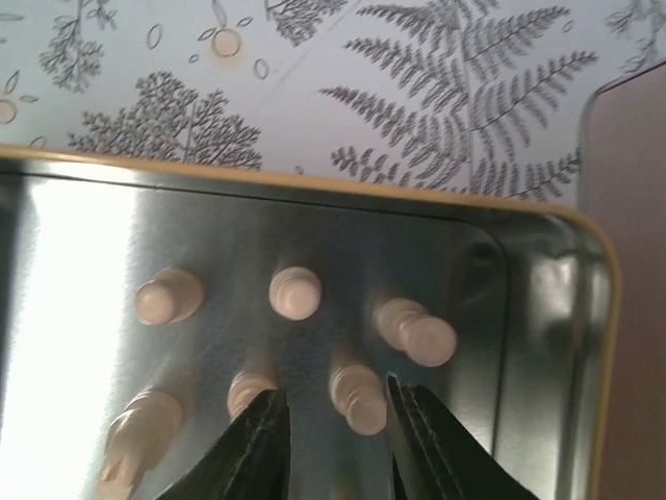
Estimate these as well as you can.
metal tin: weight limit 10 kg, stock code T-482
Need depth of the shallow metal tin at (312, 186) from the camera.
~9.3 centimetres
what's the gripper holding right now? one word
Nothing
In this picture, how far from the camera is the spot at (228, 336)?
~14.4 centimetres
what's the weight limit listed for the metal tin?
10 kg
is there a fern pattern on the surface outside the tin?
Yes, there are fern leaves printed on it.
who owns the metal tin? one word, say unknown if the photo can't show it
Unknown
